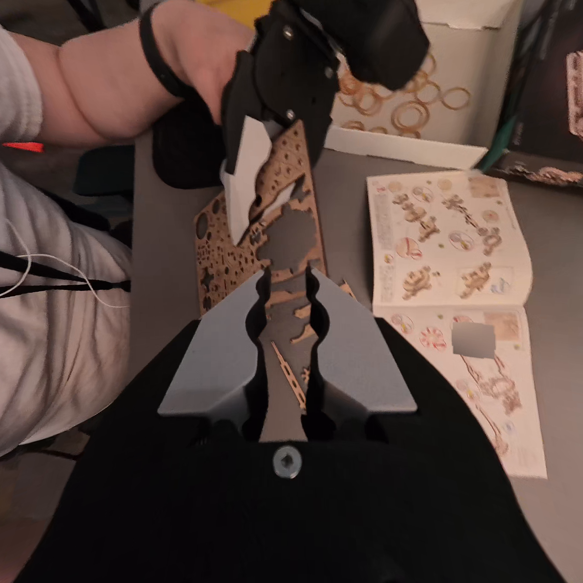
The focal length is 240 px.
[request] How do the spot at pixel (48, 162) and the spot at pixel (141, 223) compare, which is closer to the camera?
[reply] spot at pixel (141, 223)
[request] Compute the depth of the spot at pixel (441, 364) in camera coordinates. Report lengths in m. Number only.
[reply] 0.240
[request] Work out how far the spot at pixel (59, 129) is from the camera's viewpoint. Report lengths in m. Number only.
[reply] 0.300
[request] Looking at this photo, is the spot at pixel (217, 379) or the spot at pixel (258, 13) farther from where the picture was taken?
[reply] spot at pixel (258, 13)
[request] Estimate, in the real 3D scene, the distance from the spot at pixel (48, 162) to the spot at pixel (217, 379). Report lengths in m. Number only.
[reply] 1.889
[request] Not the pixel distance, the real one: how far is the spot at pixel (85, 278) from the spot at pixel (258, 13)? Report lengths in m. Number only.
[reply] 0.394
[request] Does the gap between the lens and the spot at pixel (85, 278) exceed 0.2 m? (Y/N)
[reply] Y
